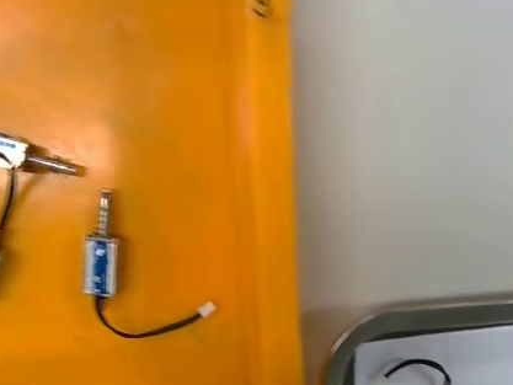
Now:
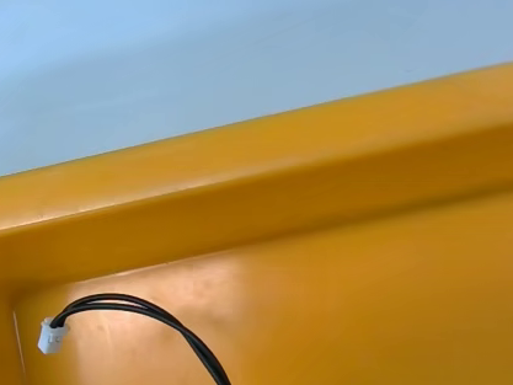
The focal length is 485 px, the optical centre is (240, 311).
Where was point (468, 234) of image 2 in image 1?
out of view
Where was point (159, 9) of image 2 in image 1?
out of view
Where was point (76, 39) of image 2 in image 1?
out of view
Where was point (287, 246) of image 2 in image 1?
out of view
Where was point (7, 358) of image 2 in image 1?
out of view
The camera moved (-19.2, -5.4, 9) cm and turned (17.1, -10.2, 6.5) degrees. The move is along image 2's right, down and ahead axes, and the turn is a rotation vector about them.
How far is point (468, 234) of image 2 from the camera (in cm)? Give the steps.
In image 1: out of view, so can't triangulate
Depth by eye ≈ 17.8 cm
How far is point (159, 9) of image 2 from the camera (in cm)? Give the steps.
In image 1: out of view, so can't triangulate
Depth by eye ≈ 19.4 cm
